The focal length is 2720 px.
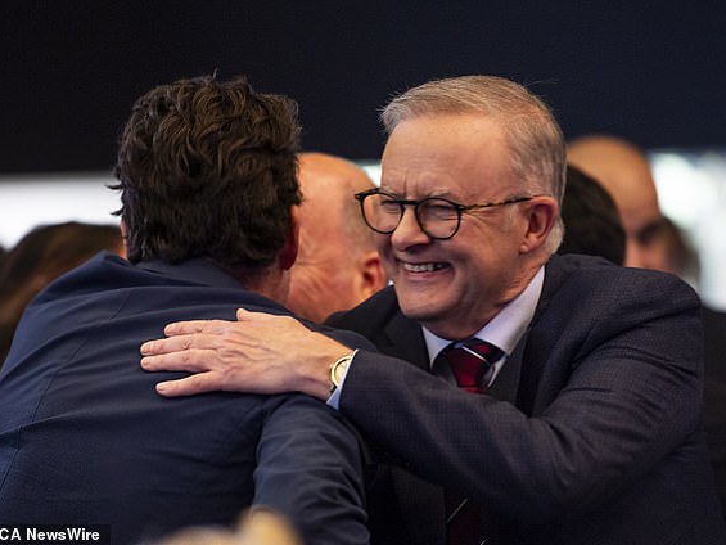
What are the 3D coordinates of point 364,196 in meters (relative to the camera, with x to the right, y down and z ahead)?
(0.00, -0.14, 5.15)

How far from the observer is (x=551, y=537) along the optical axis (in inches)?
185

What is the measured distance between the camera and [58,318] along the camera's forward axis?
449 cm

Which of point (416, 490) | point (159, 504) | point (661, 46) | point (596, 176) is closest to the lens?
point (159, 504)

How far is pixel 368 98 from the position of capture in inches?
552

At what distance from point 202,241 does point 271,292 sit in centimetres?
32

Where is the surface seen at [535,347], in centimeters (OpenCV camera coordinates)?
(32, 14, 501)

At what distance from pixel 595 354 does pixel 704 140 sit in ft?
30.9

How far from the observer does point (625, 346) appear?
4.78 metres

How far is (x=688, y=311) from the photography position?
4.95 m

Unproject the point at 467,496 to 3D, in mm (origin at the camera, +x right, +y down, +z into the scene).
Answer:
(176, 379, 4585)

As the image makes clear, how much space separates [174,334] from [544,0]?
9.53 metres

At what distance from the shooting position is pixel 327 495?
12.7 feet

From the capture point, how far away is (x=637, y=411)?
4.61 metres

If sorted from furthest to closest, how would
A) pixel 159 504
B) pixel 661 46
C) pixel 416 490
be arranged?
pixel 661 46 > pixel 416 490 > pixel 159 504

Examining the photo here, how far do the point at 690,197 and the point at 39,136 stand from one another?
3592 mm

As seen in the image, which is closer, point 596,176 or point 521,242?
point 521,242

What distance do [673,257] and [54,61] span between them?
5.35 metres

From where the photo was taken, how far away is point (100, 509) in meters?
4.13

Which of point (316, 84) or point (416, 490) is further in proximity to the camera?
point (316, 84)

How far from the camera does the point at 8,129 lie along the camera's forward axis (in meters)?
14.3

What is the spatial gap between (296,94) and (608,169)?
468 cm

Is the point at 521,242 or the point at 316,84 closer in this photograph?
the point at 521,242
